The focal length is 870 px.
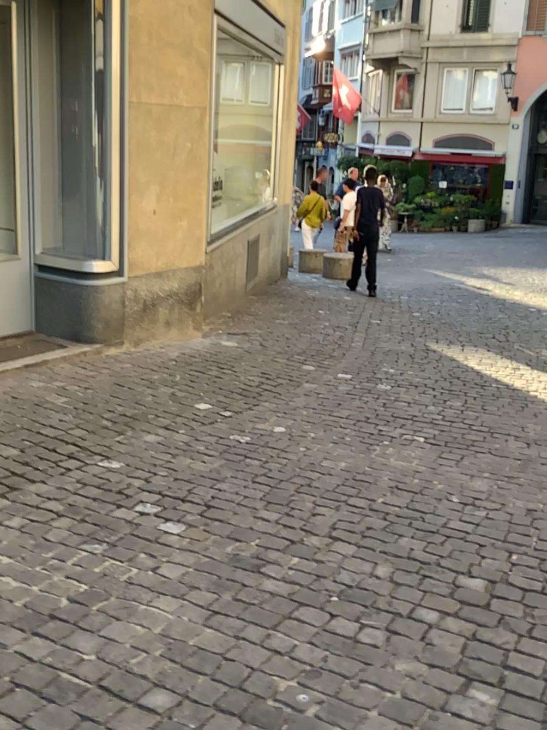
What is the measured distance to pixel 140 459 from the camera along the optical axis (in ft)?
12.7

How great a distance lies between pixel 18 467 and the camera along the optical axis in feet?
12.0

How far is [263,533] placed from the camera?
10.6 feet

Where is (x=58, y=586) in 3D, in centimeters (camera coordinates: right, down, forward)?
(-66, 68, 271)

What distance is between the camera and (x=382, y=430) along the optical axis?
15.1ft

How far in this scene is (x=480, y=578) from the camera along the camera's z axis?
300 centimetres

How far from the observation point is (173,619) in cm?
257

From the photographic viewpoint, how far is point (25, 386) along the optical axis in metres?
4.84

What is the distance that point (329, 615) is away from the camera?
8.79ft

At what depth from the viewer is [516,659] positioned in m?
2.50

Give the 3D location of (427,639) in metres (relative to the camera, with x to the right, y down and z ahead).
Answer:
(0.45, 0.80, 2.57)

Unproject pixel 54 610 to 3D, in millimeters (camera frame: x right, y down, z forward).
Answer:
(-640, 719, 2559)
